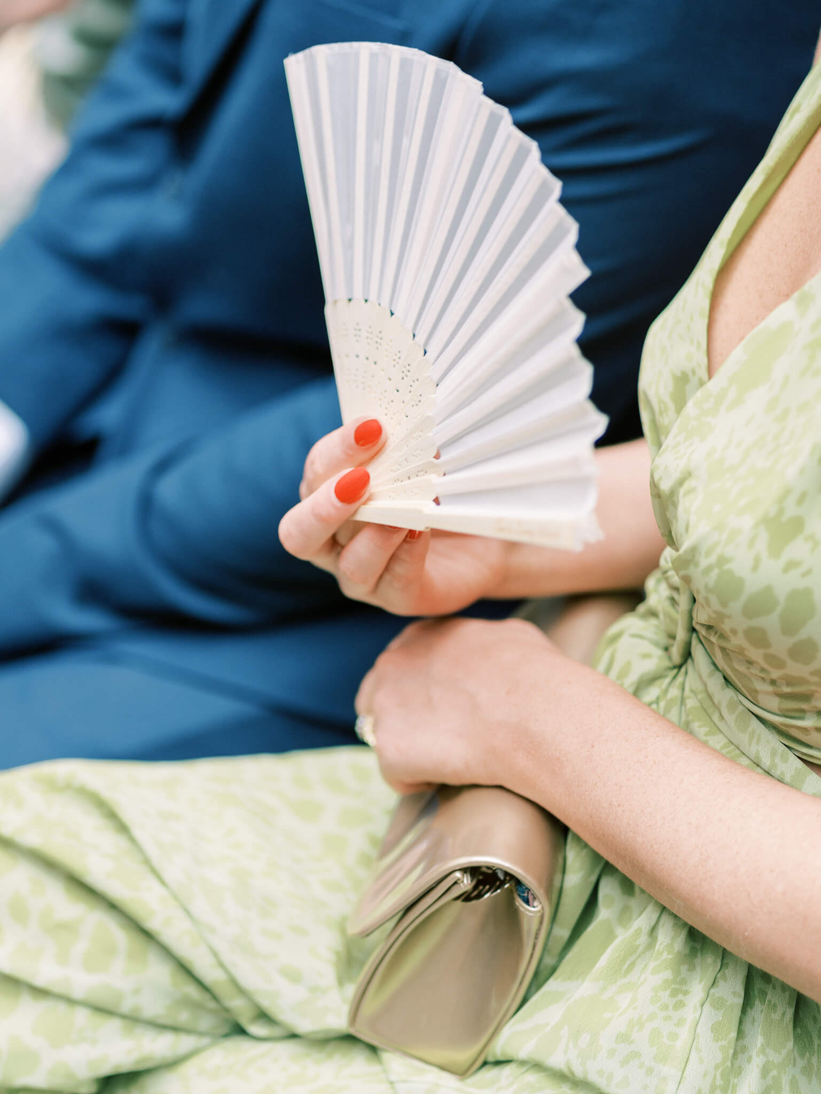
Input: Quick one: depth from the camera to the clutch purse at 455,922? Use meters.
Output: 0.621
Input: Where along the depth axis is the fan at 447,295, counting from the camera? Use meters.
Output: 0.580
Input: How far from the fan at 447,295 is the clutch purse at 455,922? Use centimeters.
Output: 28.2
